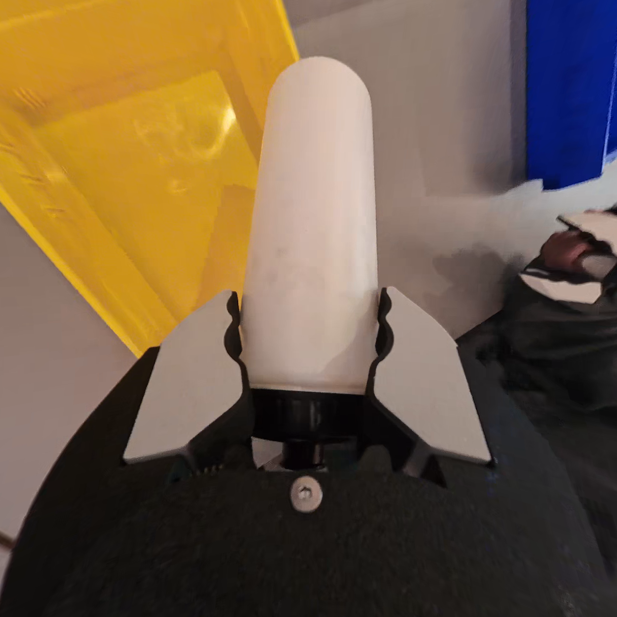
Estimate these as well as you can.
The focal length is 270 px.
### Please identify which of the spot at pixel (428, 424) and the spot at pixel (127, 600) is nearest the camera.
spot at pixel (127, 600)

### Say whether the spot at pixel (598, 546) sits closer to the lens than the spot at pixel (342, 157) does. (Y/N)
N.

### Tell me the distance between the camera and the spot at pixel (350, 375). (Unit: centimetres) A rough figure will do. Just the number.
10

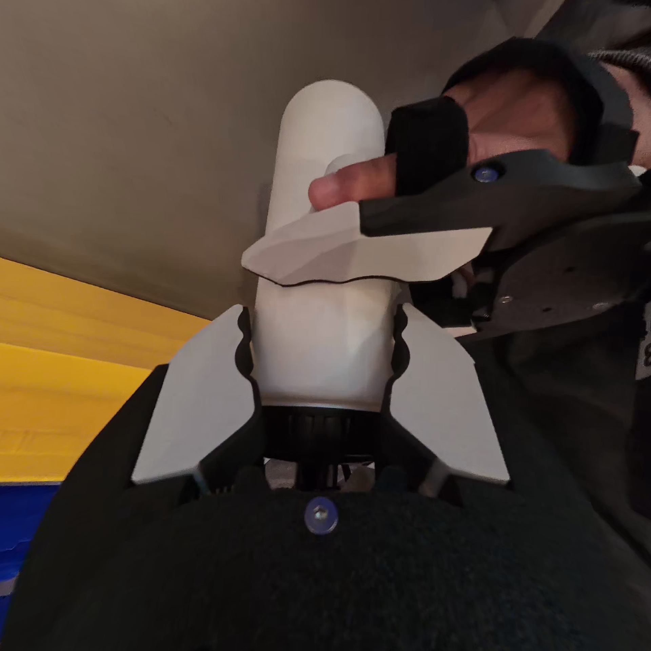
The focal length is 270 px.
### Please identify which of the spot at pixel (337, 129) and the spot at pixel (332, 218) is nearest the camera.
spot at pixel (332, 218)

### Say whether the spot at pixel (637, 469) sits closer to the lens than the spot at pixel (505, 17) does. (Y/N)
Y.

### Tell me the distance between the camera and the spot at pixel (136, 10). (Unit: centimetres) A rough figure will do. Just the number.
16

